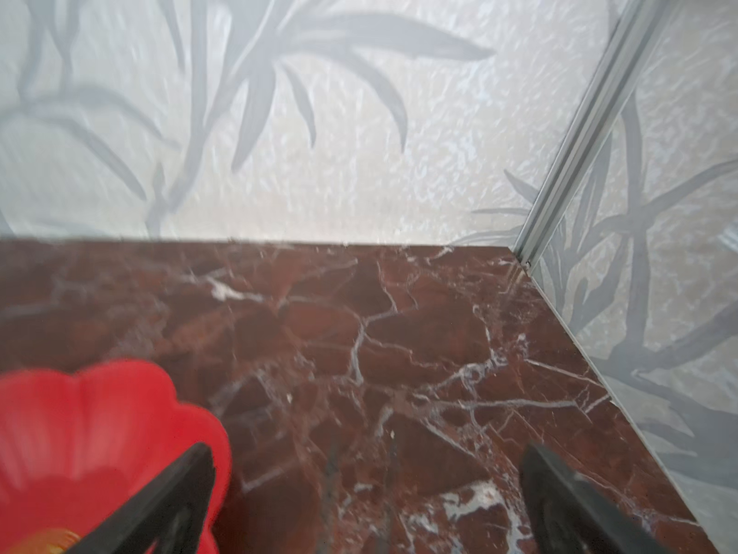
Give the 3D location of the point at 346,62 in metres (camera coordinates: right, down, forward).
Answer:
(-0.028, -0.240, 0.374)

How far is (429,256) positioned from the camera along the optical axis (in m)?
0.482

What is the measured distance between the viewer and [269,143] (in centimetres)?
41.8

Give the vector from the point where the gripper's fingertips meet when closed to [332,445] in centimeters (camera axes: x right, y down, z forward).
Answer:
(-3.0, 8.9, 18.1)

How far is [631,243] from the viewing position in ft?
1.254

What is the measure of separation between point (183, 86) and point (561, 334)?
54.3 cm

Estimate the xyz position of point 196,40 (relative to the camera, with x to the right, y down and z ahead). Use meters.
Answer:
(-0.193, -0.247, 0.346)

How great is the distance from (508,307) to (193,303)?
0.403 metres

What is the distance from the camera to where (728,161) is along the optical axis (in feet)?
0.966

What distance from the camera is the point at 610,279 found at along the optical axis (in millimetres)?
408

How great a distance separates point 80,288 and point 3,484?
218mm

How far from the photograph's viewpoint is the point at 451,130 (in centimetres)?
43.3

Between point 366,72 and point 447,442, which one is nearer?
point 447,442

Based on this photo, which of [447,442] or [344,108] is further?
[344,108]

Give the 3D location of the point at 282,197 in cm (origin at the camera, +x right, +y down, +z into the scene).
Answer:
(-12.9, -11.0, 46.4)

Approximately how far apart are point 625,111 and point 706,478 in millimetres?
378

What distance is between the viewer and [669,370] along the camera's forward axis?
33.7cm

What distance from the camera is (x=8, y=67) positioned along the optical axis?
34.0cm

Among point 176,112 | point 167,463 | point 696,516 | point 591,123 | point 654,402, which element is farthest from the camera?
point 591,123

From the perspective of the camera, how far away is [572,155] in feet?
1.455

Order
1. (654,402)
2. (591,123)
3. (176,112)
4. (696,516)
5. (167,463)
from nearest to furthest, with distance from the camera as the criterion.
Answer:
(167,463)
(696,516)
(654,402)
(176,112)
(591,123)

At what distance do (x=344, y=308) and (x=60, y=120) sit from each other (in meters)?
0.409

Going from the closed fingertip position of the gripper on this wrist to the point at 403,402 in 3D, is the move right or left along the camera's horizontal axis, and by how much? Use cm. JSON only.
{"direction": "right", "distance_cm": 3.6}

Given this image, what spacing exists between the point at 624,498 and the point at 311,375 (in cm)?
29.4

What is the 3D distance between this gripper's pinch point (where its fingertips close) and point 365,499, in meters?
0.193

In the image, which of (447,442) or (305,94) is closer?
(447,442)

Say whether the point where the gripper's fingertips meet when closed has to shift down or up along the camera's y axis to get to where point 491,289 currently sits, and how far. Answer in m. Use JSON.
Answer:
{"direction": "up", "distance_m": 0.034}
